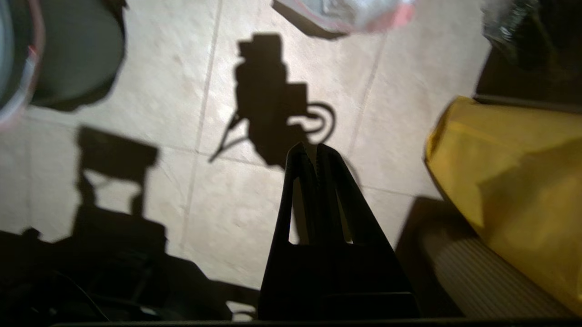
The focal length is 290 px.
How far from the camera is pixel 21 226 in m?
0.60

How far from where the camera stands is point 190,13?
20.17 inches

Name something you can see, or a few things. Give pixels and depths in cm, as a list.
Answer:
- full trash bag (349,14): 34.6 cm

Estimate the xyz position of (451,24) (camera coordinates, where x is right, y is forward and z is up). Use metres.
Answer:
(0.302, 0.555, 0.268)

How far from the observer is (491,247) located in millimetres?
522

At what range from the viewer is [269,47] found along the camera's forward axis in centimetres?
53.9

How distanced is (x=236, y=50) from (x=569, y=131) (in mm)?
510

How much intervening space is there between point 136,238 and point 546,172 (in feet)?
2.42

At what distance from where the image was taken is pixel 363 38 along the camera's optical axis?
0.55 metres

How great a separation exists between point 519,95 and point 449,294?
16.41 inches

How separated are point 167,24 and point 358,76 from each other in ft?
1.18

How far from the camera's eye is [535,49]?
52.1 cm

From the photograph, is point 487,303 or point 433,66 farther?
point 433,66

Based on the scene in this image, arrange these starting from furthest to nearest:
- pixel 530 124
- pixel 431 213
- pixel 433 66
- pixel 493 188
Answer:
pixel 431 213, pixel 433 66, pixel 493 188, pixel 530 124

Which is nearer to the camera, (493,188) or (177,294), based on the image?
(493,188)

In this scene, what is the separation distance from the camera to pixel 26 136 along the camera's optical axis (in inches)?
21.70

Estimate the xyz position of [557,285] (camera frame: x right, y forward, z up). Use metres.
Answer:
(0.332, 0.367, -0.151)

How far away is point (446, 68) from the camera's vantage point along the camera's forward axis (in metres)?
0.58
